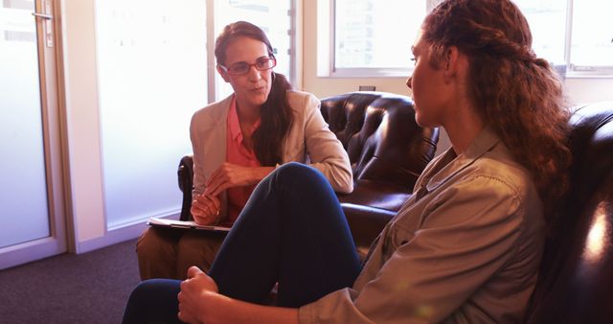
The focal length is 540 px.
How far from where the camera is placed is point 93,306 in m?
2.30

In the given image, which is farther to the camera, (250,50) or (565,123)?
(250,50)

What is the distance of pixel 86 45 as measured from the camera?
288 cm

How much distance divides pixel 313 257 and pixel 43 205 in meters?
2.26

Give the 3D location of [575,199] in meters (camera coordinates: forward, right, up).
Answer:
(0.84, 0.42, -0.06)

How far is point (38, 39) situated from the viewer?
2.71m

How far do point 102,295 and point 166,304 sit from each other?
1.42 metres

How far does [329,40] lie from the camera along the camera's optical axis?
4.16 metres

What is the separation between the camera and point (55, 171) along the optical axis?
2.85m

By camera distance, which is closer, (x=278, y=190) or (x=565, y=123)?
(x=565, y=123)

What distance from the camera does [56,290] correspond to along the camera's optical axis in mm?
2457

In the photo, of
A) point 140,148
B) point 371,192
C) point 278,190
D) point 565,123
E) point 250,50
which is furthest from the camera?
point 140,148

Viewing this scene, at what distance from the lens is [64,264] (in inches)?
110

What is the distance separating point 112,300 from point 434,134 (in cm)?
158

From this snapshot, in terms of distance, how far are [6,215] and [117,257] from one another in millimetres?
590

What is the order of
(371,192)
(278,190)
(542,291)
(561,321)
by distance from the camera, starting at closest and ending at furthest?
(561,321) → (542,291) → (278,190) → (371,192)

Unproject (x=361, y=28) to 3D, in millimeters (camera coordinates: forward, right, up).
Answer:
(4016, 413, 1002)

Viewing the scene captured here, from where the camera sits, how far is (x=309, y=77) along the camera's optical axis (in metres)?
4.15

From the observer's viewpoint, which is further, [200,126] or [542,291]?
[200,126]

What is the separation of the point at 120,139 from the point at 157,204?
53 centimetres

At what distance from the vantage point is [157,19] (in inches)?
131

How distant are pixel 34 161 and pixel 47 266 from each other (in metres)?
0.55

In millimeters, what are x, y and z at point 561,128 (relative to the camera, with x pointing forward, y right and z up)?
(916, 437, 57)
